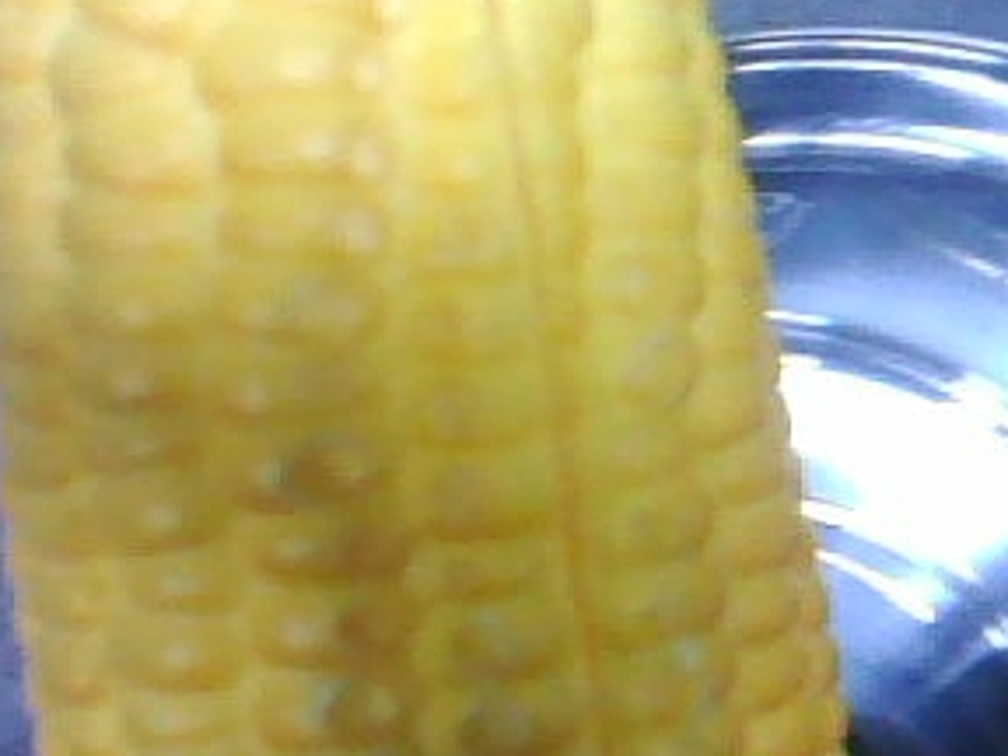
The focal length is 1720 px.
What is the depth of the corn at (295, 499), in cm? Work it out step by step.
True size: about 4.4 cm
Edges: (10, 537), (787, 434)
Size in the image = sqrt((787 - 10)^2 + (537 - 434)^2) = 784 px
Distance from the camera = focal length * true size / size in the image = 1720 * 4.4 / 784 = 9.7 cm
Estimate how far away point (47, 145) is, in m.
0.089
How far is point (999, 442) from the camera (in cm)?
33.5
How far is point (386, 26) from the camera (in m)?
0.086
